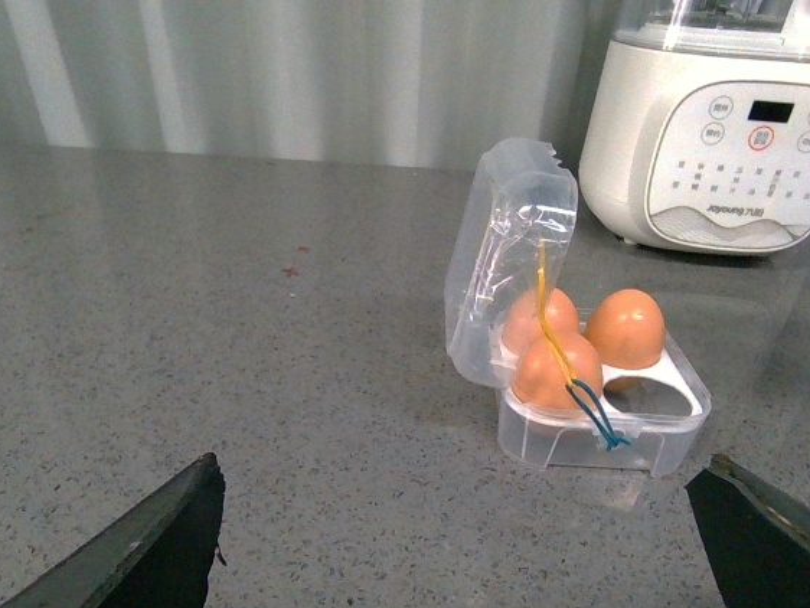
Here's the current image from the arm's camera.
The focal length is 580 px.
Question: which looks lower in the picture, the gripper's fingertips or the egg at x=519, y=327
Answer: The gripper's fingertips are lower in the picture.

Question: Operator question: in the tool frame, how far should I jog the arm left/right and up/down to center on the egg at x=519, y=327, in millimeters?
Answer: Shift 40 mm to the right and 43 mm down.

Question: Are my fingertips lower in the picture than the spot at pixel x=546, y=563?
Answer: No.

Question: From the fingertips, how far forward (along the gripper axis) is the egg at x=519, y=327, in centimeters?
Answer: The egg at x=519, y=327: 13.9 cm.

